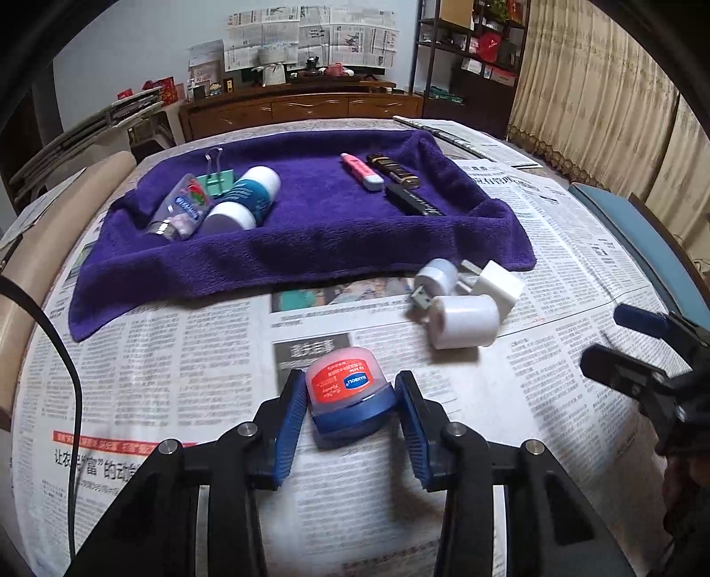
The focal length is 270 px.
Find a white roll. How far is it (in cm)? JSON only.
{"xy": [459, 321], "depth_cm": 12.4}
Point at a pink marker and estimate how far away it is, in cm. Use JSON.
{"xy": [358, 169], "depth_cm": 24.5}
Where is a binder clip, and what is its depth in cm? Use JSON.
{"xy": [218, 183], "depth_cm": 22.5}
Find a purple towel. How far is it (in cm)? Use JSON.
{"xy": [326, 229], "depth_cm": 14.7}
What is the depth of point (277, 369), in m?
0.133
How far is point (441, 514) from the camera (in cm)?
9.1
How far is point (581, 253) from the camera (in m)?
0.212
